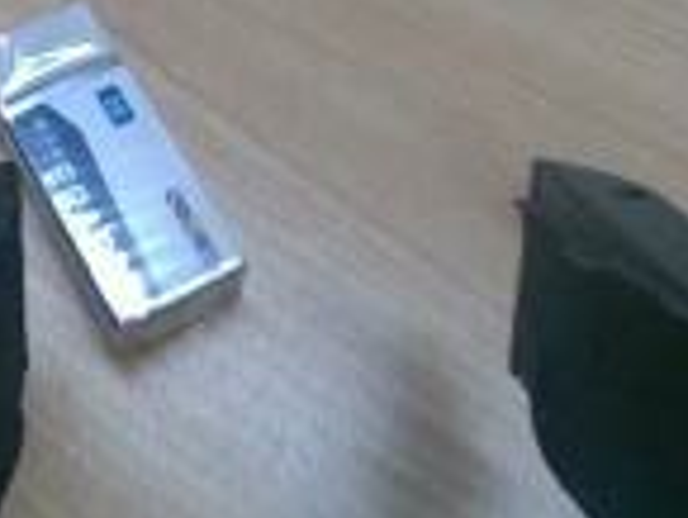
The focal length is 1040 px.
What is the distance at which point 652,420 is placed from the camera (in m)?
0.082

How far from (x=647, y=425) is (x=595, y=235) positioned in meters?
0.017

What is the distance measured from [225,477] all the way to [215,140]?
1.76 inches

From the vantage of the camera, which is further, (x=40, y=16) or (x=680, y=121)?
(x=680, y=121)

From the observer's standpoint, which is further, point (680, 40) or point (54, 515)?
point (680, 40)

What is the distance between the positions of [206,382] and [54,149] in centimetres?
3.4

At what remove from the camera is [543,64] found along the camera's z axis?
151mm

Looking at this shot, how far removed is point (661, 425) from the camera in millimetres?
81

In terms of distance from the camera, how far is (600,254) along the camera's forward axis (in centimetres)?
8.9

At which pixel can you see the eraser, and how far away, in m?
[106, 178], 0.122 m

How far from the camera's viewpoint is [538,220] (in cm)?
9.7

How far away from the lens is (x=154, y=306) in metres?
0.118

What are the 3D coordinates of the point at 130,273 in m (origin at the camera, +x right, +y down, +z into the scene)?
(-0.025, 0.002, 0.119)

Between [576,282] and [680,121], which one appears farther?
[680,121]

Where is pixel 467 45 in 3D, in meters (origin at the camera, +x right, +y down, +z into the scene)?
(0.017, -0.031, 0.151)

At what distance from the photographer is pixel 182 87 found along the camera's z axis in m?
0.141

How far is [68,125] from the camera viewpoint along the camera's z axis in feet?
0.408
